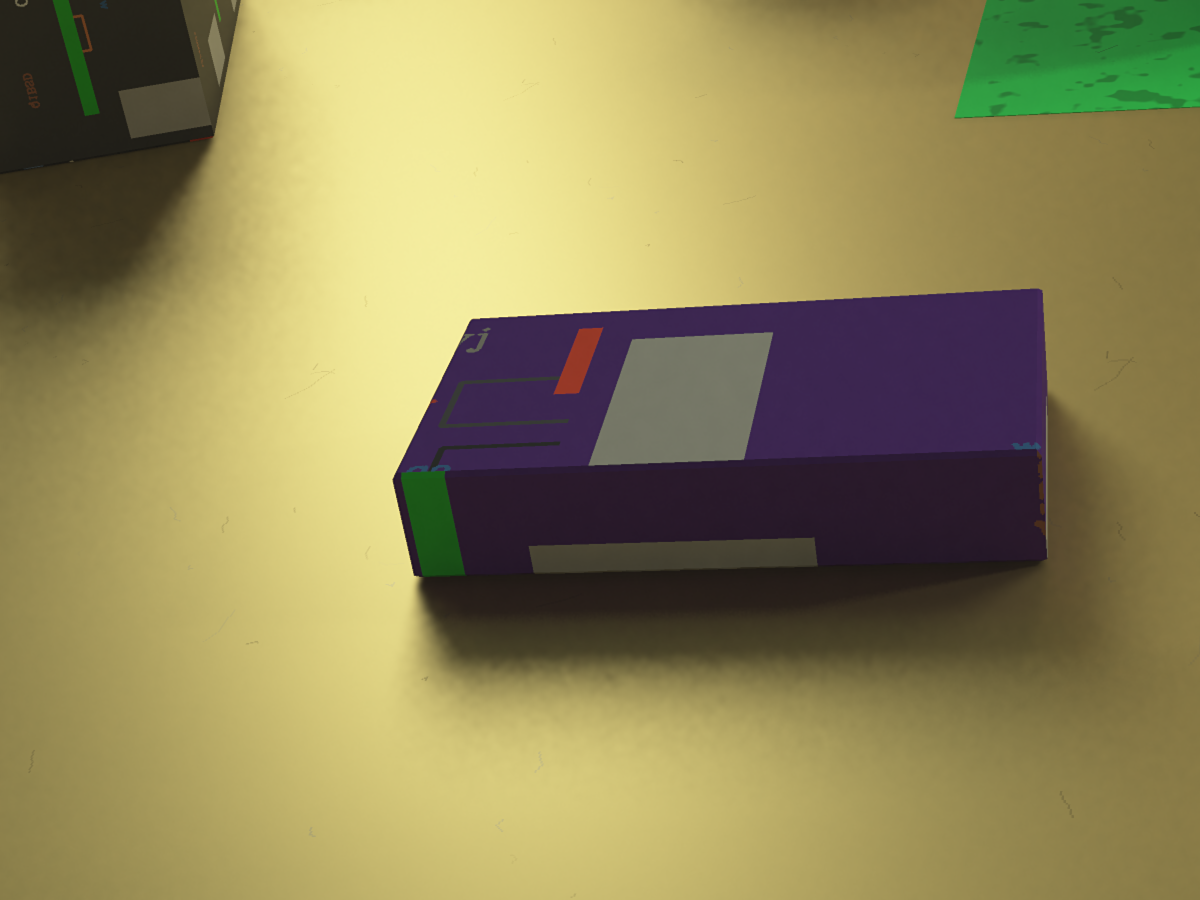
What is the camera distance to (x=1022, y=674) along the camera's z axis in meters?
0.32

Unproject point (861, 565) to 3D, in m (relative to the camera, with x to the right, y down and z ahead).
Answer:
(0.042, 0.018, 0.347)

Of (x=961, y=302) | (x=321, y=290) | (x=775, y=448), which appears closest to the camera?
(x=775, y=448)

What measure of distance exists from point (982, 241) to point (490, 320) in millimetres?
110

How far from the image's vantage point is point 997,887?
278mm

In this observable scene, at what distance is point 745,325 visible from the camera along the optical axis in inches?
15.00

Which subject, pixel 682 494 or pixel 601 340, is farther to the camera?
pixel 601 340

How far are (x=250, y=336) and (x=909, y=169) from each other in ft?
0.49

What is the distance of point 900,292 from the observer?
0.43 metres

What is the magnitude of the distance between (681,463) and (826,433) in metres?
0.02

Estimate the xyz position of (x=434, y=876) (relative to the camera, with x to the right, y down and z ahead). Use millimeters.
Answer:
(-23, 58, 296)

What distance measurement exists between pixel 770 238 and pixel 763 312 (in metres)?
0.08

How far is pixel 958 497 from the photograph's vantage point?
0.34 m

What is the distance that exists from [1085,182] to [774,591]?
160 mm

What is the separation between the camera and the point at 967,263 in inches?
17.16

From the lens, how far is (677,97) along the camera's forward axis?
54.1 centimetres

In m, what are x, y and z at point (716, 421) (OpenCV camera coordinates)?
(0.019, -0.005, 0.353)

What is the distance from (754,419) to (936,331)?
0.129ft

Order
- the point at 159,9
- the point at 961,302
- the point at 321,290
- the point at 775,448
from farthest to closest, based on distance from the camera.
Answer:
the point at 159,9 → the point at 321,290 → the point at 961,302 → the point at 775,448

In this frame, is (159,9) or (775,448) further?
(159,9)

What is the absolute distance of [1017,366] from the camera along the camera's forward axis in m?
0.35

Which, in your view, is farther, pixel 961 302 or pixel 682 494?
pixel 961 302

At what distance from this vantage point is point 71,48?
549mm
